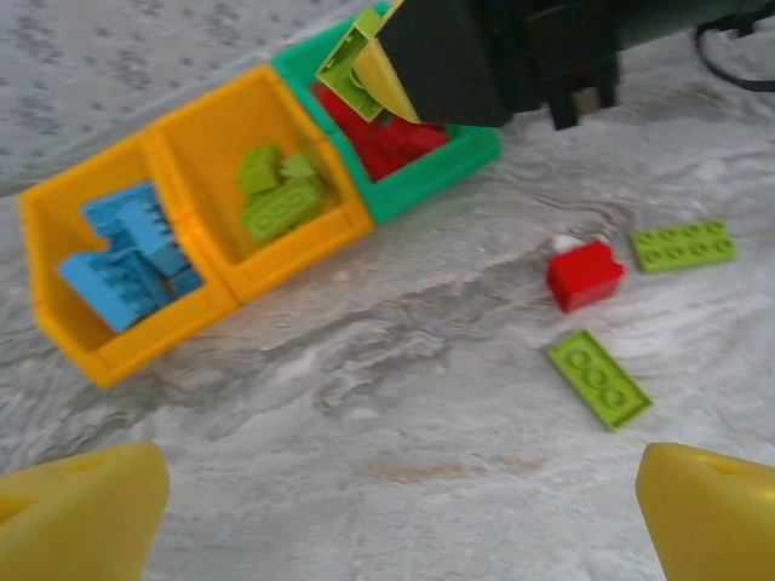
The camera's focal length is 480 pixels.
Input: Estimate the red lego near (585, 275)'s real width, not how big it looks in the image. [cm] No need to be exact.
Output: Around 5 cm across.
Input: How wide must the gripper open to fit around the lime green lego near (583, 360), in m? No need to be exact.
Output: I'd say 0.03 m.
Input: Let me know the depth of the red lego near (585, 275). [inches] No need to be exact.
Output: Close to 13 in.
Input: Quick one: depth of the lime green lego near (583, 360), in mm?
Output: The camera is 317 mm from the lime green lego near (583, 360).
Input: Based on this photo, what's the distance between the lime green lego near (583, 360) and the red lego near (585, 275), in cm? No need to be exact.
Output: Somewhere around 6 cm.
